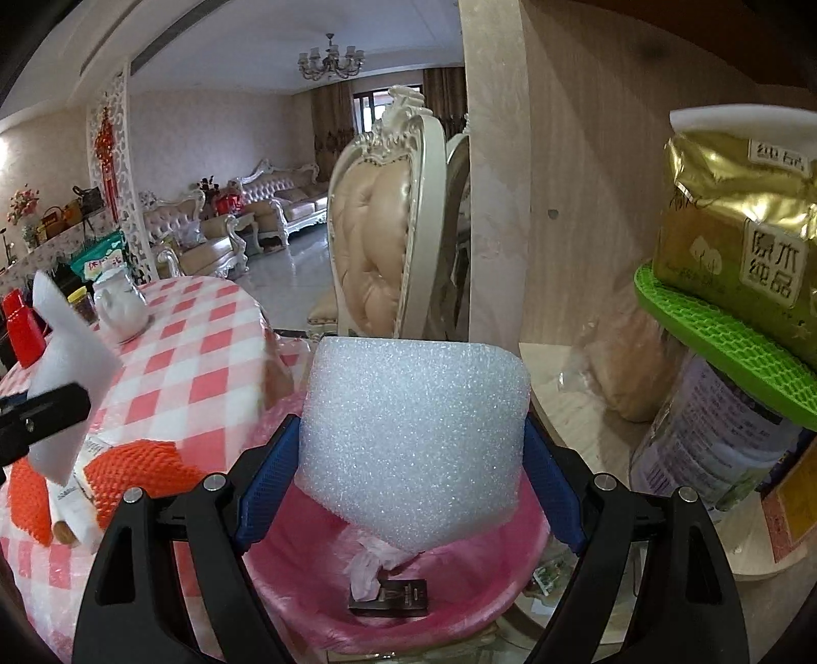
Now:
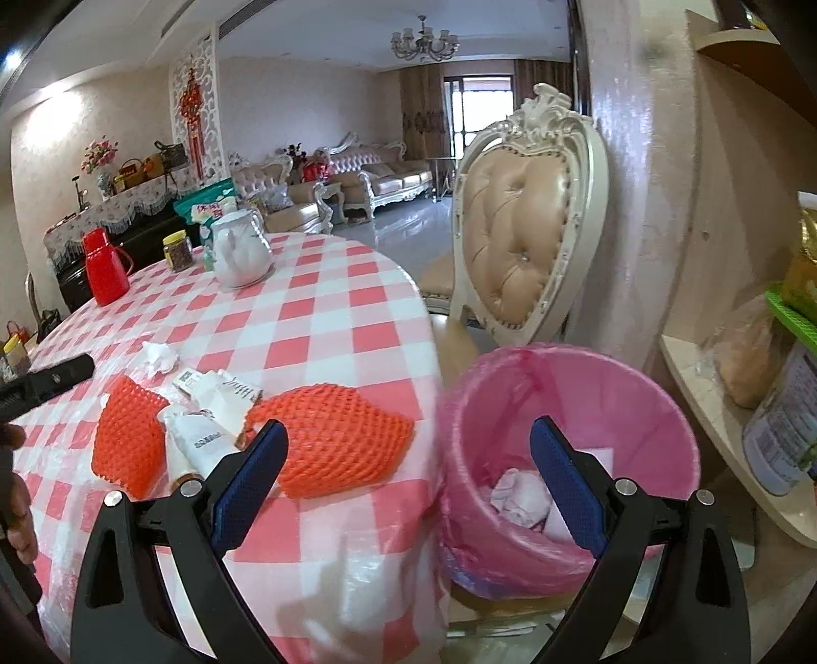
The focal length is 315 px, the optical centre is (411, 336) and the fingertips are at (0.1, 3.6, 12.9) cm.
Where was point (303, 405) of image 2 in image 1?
[113, 466]
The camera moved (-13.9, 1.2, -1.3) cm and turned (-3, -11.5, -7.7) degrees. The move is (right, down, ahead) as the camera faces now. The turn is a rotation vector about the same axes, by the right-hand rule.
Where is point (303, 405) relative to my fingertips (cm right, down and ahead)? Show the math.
Same point in image 1: (113, 466)
Lens distortion: too large to triangulate
Depth by eye ~ 20.7 cm
Right of the camera ~ -7.6 cm
Down from the camera ~ 4.8 cm
From the fingertips = (right, down, depth) - fingertips = (-7.6, 4.8, 20.7) - (0.1, 3.6, 12.9) = (-7.7, 1.2, 7.8) cm
Between the fingers? no
